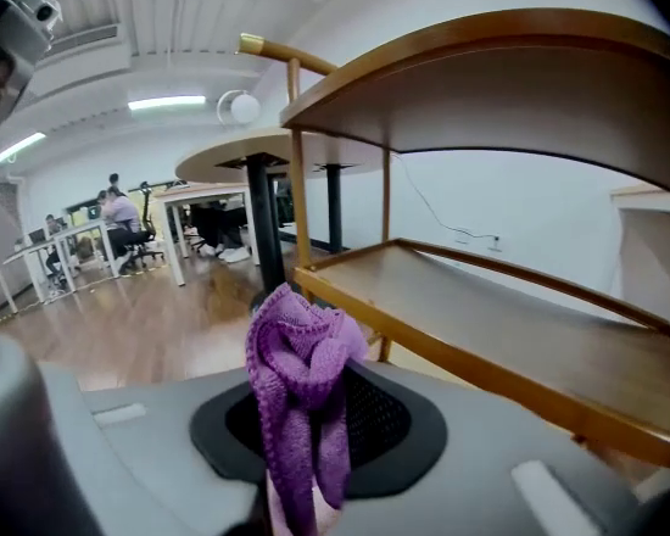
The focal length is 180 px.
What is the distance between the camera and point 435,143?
0.27 metres

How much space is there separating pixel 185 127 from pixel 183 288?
3511 millimetres

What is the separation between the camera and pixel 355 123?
20.4 centimetres

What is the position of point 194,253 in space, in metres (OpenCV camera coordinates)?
(-1.841, -0.191, 2.036)

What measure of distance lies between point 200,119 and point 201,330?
12.566ft

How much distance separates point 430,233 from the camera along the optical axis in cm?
108.4

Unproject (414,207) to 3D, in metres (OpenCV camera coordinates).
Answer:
(0.520, -0.392, 1.119)

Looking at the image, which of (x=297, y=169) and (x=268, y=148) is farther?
(x=268, y=148)

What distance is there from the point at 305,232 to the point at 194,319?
3.169 feet

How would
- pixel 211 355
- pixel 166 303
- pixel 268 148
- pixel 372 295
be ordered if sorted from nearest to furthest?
pixel 372 295 → pixel 268 148 → pixel 211 355 → pixel 166 303

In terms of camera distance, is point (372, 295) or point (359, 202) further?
point (359, 202)

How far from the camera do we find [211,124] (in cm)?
260.7

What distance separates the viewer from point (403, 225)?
4.005ft

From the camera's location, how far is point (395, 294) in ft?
0.71

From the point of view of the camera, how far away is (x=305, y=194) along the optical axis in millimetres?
250

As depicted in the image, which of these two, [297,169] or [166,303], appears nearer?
[297,169]

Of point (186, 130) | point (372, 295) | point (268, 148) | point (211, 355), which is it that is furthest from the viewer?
point (186, 130)

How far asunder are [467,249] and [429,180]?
45.8 cm

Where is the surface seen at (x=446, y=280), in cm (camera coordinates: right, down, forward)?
(16.4, 1.8, 24.9)

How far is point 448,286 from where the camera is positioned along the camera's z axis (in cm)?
23.1

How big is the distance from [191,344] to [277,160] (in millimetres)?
856

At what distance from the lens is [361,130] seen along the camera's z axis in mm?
233

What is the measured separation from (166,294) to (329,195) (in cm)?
135.6
